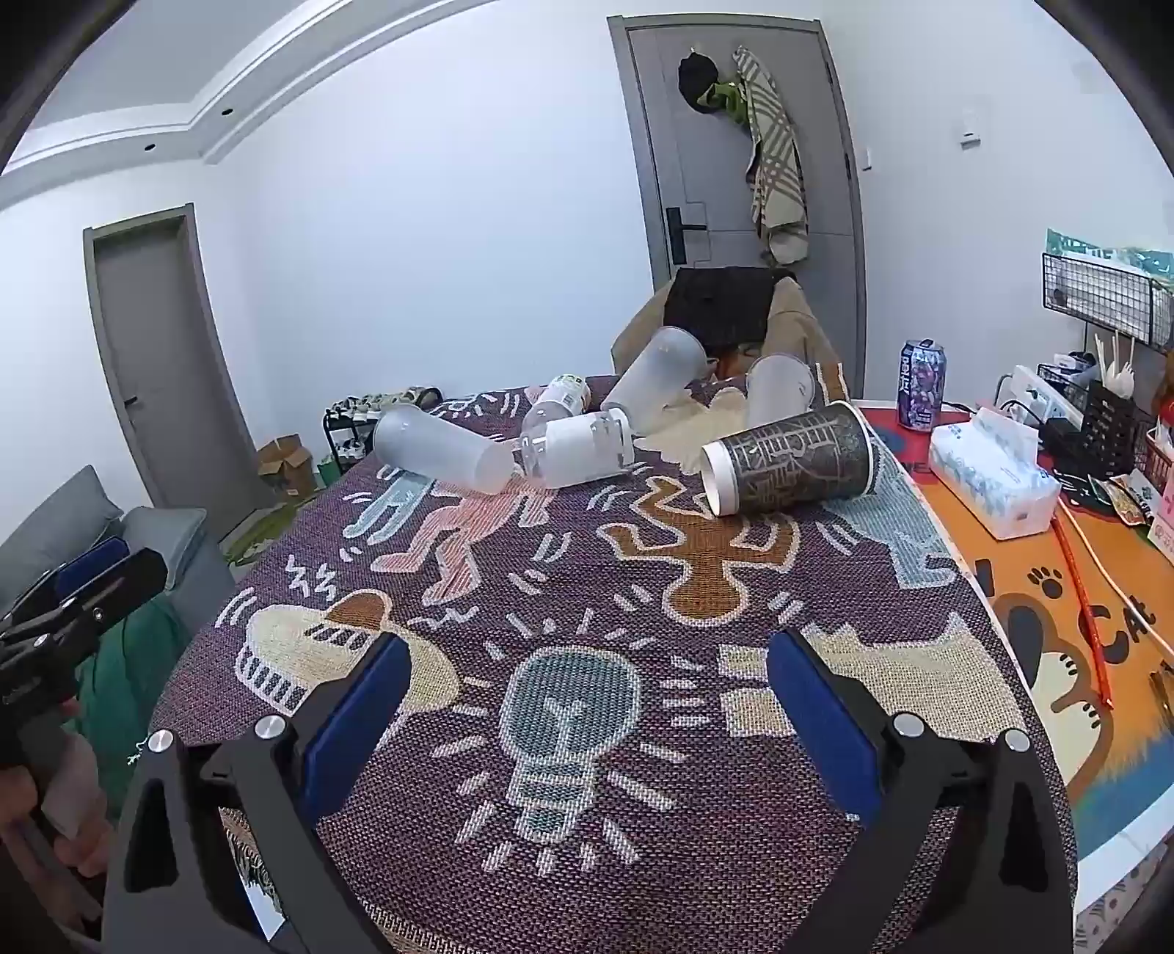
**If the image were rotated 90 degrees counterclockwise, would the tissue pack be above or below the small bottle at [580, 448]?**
above

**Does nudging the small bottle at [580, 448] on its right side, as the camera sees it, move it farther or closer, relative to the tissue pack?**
farther

